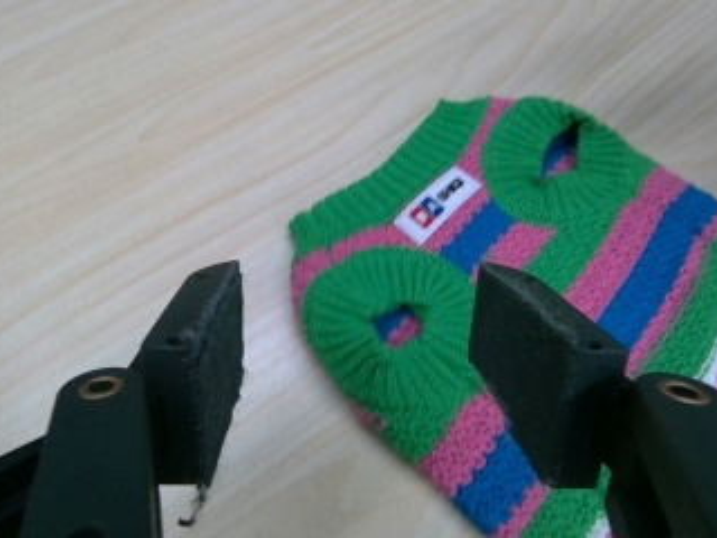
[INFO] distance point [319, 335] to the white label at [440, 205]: 73 millimeters.
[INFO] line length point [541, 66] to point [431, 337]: 167 millimeters.
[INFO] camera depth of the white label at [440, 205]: 197 millimeters.
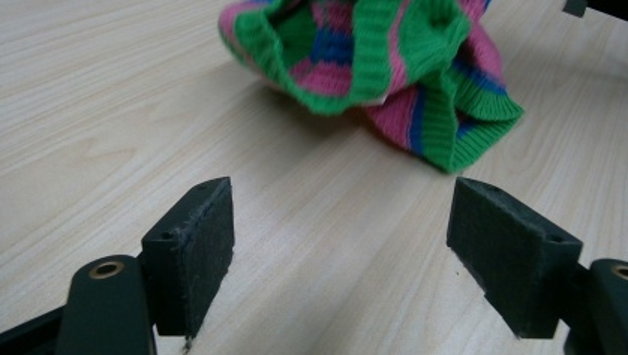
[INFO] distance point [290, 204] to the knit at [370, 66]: 75 millimeters.
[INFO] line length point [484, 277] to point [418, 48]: 112 millimeters.
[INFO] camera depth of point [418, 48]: 152 millimeters.
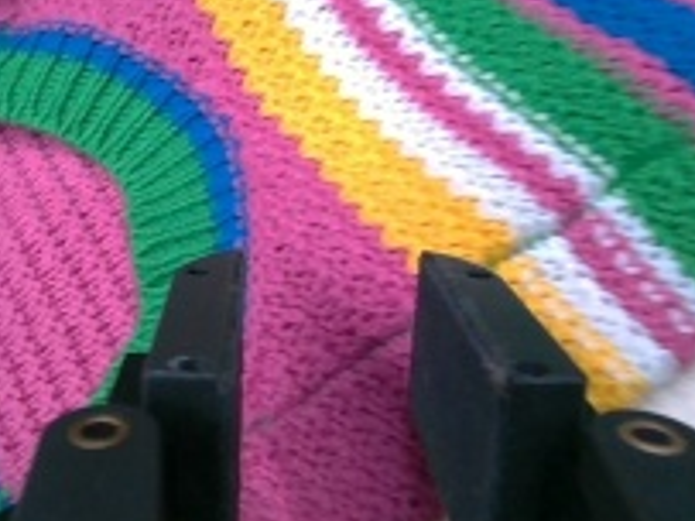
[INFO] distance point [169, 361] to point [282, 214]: 62 millimeters.
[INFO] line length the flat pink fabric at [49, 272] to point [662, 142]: 110 millimeters.
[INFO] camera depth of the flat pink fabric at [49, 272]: 136 millimeters.
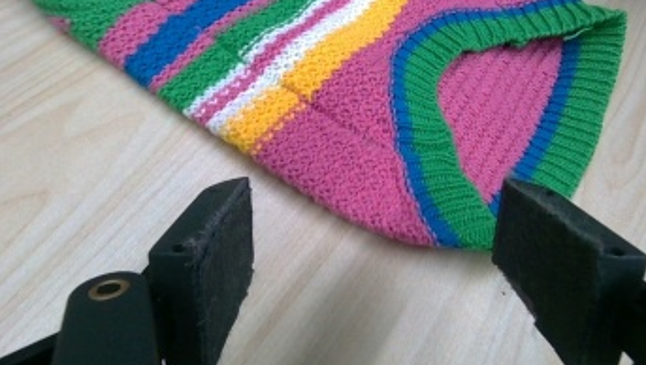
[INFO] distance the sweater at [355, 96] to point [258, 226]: 61 millimeters.
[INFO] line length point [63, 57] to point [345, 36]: 114 millimeters.
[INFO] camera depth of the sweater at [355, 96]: 158 millimeters.
